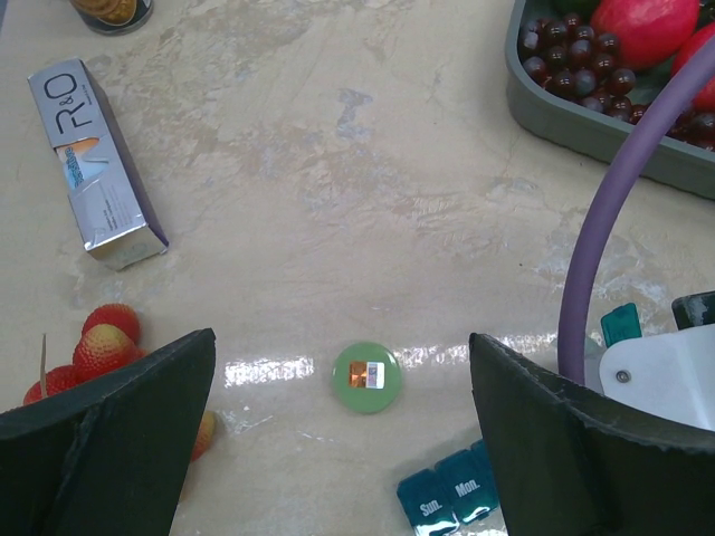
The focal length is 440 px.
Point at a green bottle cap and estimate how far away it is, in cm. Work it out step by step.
Pixel: (365, 371)
Opposite edges: (366, 342), (366, 412)
Span in the image = 412 - 342 = 70 px
Real span: about 4.8 cm
Distance from the camera = focal length * real span / span in the image = 440 * 4.8 / 70 = 30.2 cm
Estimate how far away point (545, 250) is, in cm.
35.3
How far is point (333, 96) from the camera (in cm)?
40.7
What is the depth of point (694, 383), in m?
0.163
